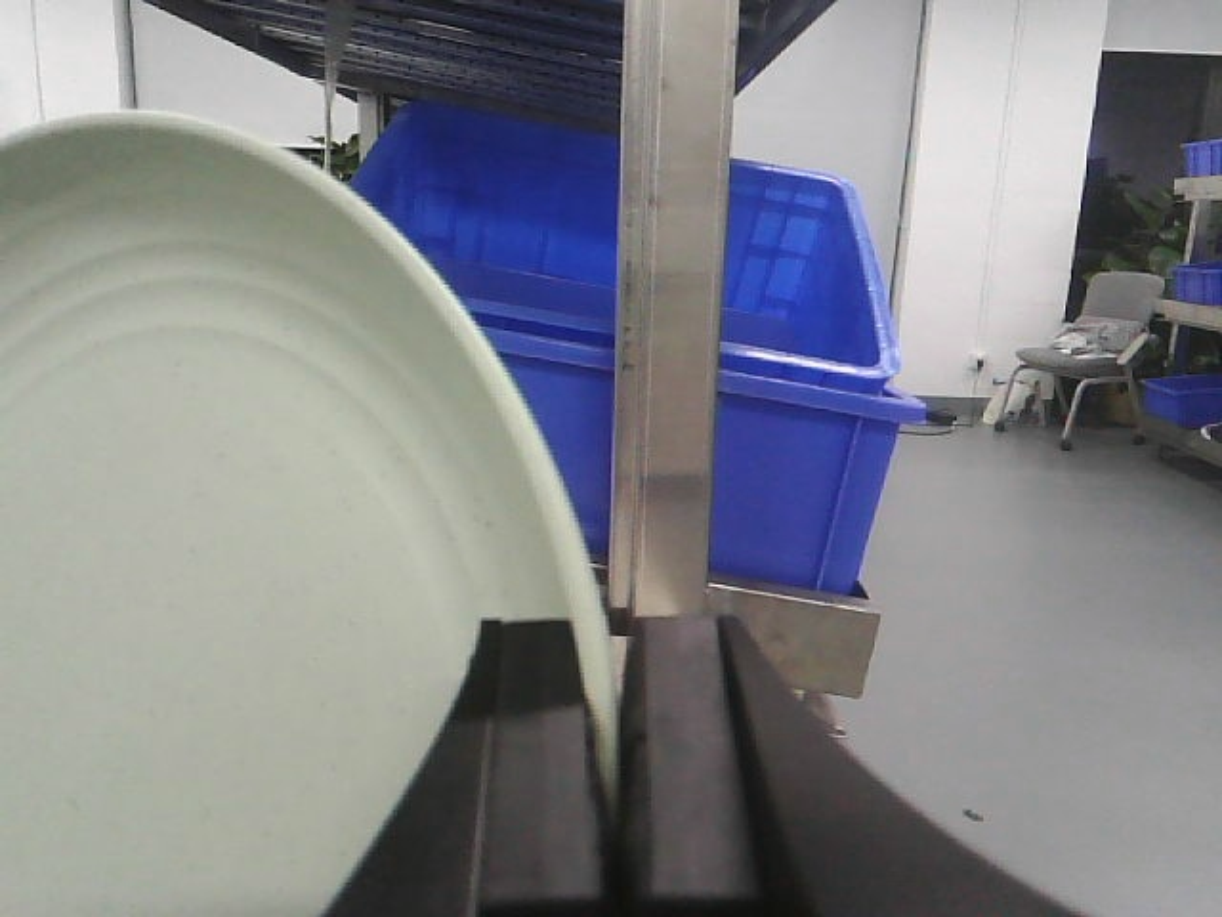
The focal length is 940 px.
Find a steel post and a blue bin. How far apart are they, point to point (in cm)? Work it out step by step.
Steel post: pixel (669, 287), depth ≈ 59.2 cm
Blue bin: pixel (764, 365), depth ≈ 67.1 cm
Offset in the image plane ≈ 8.5 cm
Depth offset = 67.1 − 59.2 = 7.9 cm
Straight-line distance = √(offset in the image plane² + depth offset²) = √(8.5² + 7.9²) = 11.6 cm
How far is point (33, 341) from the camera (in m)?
0.170
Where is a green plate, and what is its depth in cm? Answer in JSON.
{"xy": [251, 575], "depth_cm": 15.7}
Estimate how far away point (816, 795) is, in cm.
7.6
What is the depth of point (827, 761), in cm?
8.2
